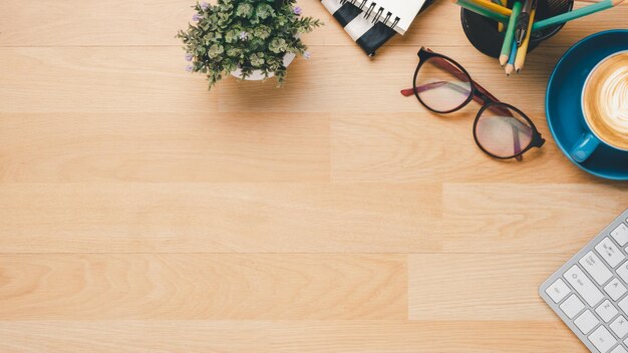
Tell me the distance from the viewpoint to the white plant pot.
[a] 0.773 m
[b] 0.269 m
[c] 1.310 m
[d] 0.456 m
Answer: a
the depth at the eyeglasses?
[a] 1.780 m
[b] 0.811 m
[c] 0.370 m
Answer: b
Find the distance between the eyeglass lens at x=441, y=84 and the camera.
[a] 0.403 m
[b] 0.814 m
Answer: b
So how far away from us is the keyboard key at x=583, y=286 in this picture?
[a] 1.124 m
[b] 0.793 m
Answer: b
